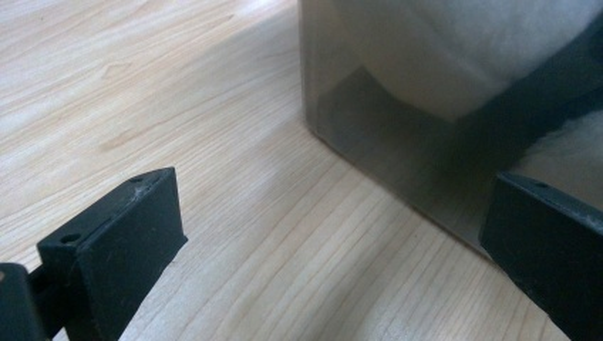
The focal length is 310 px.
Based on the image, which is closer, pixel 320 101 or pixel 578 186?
pixel 578 186

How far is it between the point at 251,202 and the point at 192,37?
0.496 ft

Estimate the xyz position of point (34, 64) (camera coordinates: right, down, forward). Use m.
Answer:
(-0.180, -0.072, 0.207)

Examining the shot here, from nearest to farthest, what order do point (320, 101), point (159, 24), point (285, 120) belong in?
point (320, 101) → point (285, 120) → point (159, 24)

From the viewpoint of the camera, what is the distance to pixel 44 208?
150mm

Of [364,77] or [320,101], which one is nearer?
[364,77]

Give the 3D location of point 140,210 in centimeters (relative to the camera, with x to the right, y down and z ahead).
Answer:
(-3.8, 1.0, 7.3)

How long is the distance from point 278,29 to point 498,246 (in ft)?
0.734

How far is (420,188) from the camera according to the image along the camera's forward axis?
0.495 feet

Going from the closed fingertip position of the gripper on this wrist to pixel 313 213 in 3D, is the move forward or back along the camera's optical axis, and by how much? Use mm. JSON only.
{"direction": "forward", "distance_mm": 46}

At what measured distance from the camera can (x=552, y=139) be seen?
82 mm

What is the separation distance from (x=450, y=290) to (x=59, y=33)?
30.6 cm

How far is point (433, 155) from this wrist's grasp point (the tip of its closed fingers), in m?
0.042

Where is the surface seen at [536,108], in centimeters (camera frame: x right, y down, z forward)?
(6.3, -1.7, 8.2)

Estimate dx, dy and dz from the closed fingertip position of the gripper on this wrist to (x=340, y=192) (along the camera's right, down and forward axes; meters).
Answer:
(0.011, 0.010, 0.054)

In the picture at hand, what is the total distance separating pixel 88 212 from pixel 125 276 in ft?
0.054

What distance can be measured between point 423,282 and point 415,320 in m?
0.017

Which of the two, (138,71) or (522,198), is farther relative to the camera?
(138,71)

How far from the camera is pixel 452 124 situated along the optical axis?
0.324ft

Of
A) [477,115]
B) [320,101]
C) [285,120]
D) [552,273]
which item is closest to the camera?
[552,273]

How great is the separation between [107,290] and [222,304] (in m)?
0.075

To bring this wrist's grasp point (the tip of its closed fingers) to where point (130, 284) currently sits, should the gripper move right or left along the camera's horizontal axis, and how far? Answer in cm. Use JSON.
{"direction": "left", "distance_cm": 4.9}

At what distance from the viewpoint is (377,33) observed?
98mm

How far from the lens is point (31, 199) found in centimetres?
15.2

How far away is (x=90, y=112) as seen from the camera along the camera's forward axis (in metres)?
0.186

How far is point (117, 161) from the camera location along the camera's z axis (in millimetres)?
168

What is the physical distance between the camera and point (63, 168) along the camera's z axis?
163 mm
